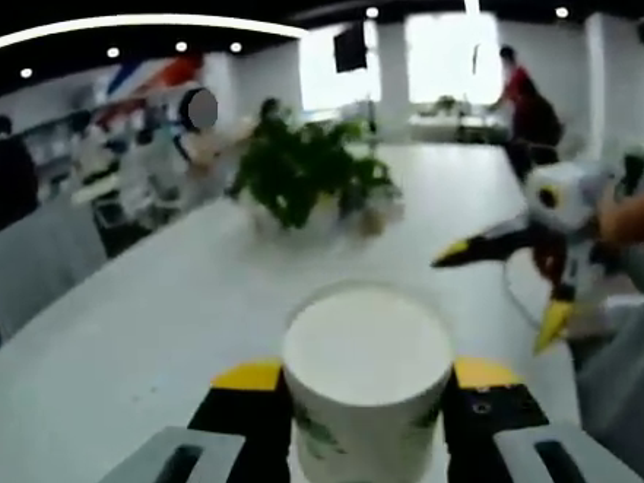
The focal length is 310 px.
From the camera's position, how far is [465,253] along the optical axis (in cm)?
31.6

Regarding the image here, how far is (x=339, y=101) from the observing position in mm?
5507

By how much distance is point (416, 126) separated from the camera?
3.099 metres

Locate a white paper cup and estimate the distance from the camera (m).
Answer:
(365, 383), 0.076 m

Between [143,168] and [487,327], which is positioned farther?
[143,168]

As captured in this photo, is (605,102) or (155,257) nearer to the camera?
(155,257)

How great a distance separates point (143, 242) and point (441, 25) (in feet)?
17.650

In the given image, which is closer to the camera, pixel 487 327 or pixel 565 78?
pixel 487 327

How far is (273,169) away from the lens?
2.227 ft

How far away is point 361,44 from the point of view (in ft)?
5.523

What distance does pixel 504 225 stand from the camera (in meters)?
0.307

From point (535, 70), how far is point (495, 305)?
17.118 ft

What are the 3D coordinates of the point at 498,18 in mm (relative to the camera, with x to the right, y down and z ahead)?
(2753, -3639, 3461)

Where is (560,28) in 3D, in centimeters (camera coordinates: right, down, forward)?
(368.5, -342.1, 296.0)

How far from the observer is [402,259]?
658 millimetres

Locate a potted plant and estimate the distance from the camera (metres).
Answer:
[303, 169], 0.645 metres

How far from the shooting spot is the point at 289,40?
5.376 m

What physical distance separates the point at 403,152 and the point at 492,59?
403.1cm

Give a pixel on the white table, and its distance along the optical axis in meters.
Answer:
(151, 336), 0.524 meters

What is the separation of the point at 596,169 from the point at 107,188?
3.027 metres
